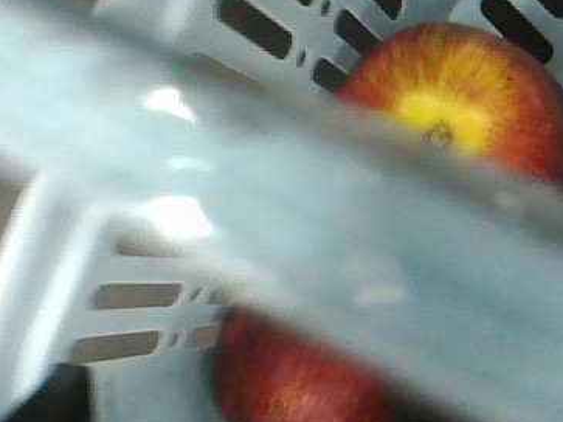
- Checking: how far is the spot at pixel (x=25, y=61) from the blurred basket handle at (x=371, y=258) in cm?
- 3.6cm.
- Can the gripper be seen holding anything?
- No, not that can be seen
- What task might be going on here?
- Possibly picking fruit from a basket
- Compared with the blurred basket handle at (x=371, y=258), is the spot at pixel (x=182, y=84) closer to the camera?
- No.
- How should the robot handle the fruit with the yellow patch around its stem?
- Grip it gently around its sides so it doesn't bruise, and keep clear of the bar across the view.
